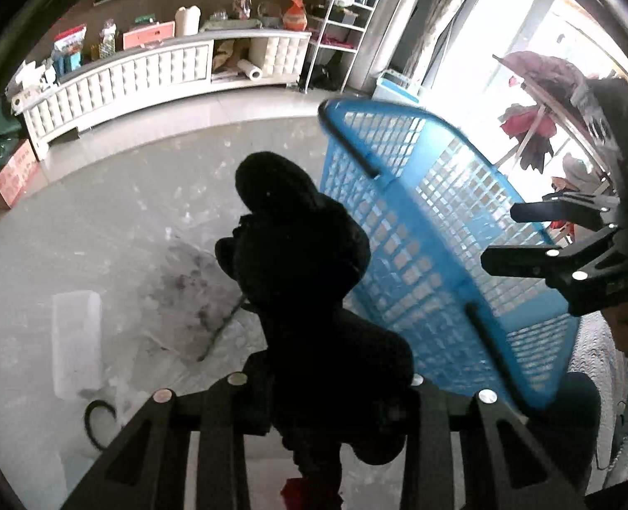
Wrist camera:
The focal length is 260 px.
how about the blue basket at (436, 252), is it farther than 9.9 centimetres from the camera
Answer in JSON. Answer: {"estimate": true}
